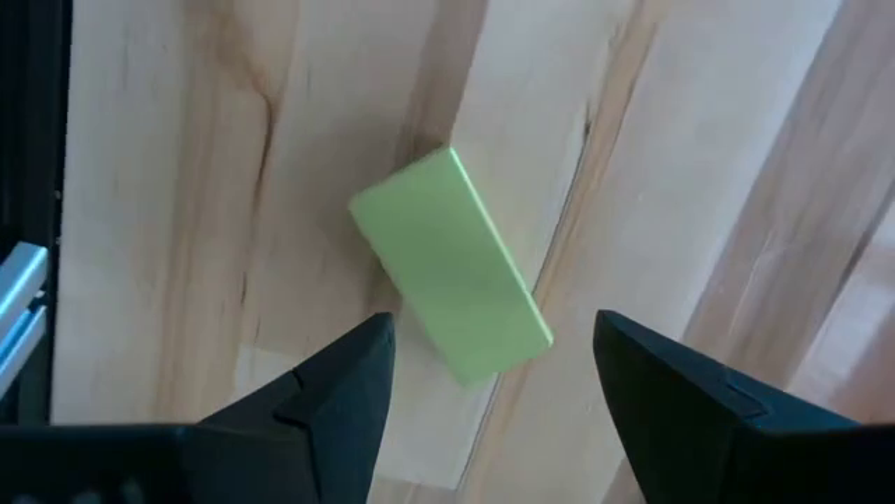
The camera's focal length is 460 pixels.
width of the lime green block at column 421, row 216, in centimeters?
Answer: About 2.9 centimeters
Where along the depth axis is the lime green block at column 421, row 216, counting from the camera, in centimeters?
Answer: About 11.2 centimeters
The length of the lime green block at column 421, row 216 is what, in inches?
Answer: About 2.4 inches
